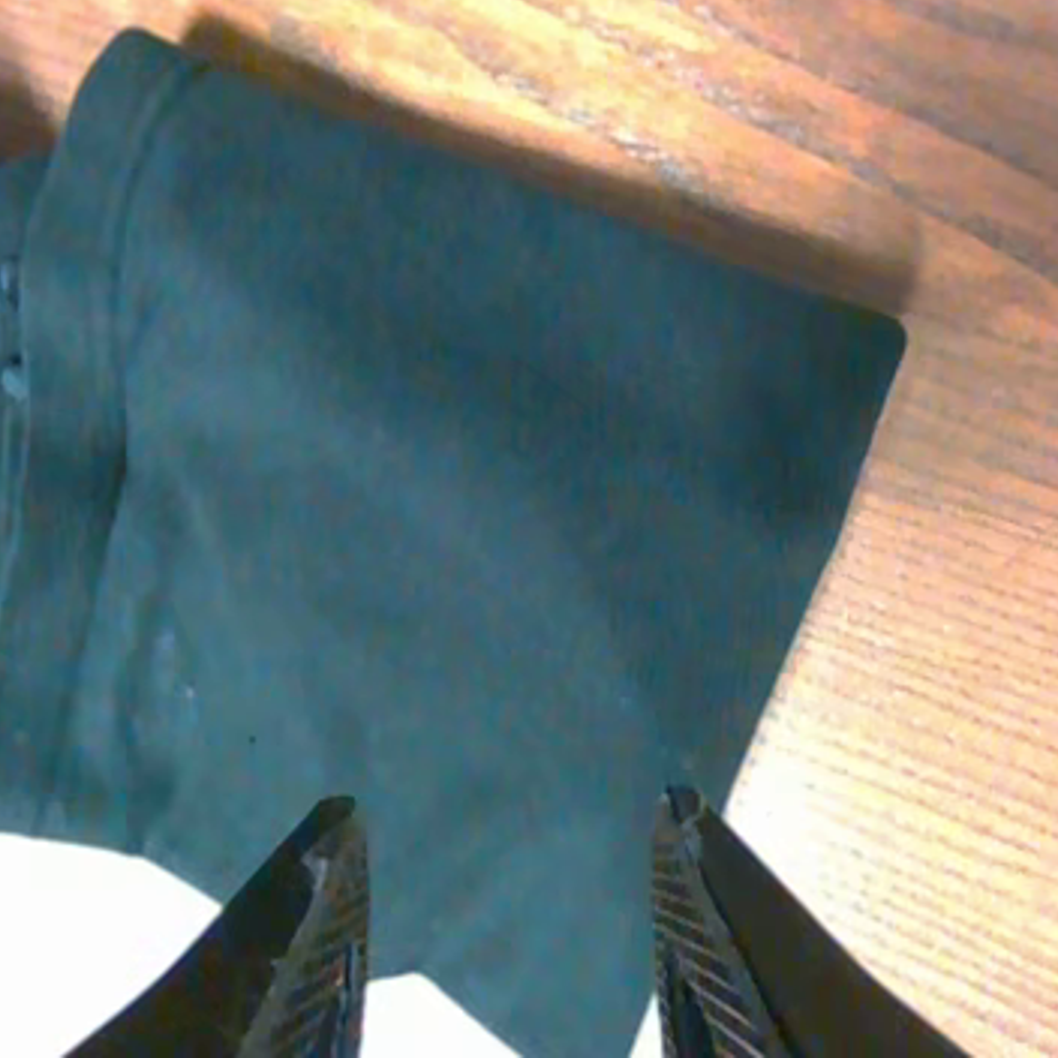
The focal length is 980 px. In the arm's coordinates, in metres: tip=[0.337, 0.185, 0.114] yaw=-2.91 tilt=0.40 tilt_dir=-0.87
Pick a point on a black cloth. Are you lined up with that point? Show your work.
Black cloth: at (259, 467)
Where the gripper would land: (606, 639)
Offset right in the image: about -0.074 m
Offset up in the image: about 0.036 m
Image right, in the arm's axes = (cos(yaw), sin(yaw)) = (cos(-2.91), sin(-2.91)) = (-0.973, -0.230)
Image up, in the arm's axes = (-sin(yaw), cos(yaw)) = (0.230, -0.973)
Move = offset right * image right + offset up * image up = -0.074 * (-0.973, -0.230) + 0.036 * (0.230, -0.973) = (0.080, -0.018) m
New position = tip + move = (0.337, 0.185) + (0.080, -0.018) = (0.417, 0.167) m
Length of the move = sqrt(0.080^2 + (-0.018)^2) = 0.082 m
Lined up (within 0.02 m)? 0.082 >= 0.02, so no
